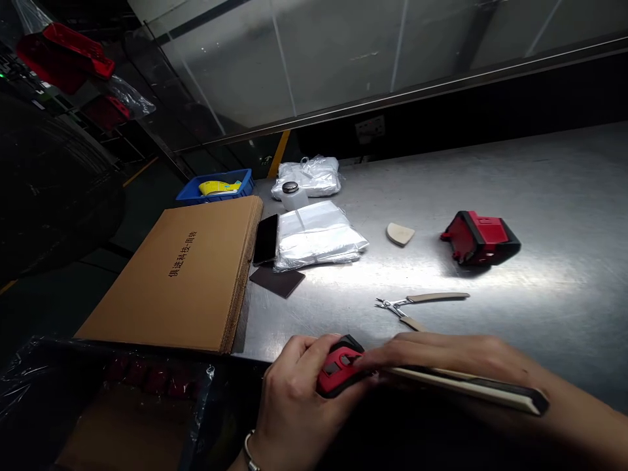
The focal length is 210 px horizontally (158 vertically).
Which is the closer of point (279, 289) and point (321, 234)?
point (279, 289)

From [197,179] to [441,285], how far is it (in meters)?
0.803

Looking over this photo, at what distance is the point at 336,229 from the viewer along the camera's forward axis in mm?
474

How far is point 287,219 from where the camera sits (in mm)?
513

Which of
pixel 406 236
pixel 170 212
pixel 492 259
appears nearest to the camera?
pixel 492 259

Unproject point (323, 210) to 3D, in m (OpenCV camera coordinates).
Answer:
(0.020, -0.078, 0.519)

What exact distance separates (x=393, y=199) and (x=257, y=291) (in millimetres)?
433

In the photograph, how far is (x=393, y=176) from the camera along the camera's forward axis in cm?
63.9

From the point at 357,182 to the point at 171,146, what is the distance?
599 millimetres

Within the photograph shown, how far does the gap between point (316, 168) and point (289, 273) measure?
415 mm

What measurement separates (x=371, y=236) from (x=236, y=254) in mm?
301

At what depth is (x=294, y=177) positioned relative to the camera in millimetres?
610

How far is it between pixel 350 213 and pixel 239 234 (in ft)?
0.928

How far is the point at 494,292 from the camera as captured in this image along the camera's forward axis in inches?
15.60

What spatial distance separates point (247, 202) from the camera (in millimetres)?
551

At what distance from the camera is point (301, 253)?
0.439m

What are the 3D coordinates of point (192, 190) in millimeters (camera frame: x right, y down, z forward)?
(-436, -221, 671)

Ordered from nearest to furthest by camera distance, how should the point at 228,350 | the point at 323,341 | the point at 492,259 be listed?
the point at 323,341, the point at 228,350, the point at 492,259

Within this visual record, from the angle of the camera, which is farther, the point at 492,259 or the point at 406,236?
the point at 406,236

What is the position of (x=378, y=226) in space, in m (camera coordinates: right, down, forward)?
(0.137, -0.026, 0.514)

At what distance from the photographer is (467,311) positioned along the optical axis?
14.77 inches

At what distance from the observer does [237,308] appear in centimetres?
37.6
